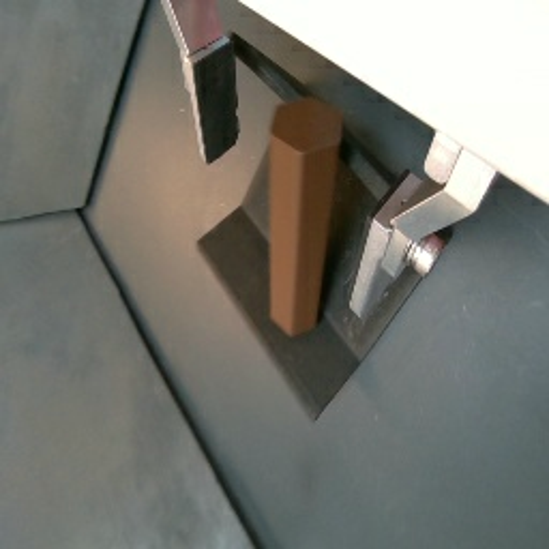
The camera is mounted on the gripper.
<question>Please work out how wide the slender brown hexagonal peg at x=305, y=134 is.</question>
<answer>Approx. 0.027 meters.</answer>
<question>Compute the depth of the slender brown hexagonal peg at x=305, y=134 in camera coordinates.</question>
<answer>Approx. 0.136 meters.</answer>
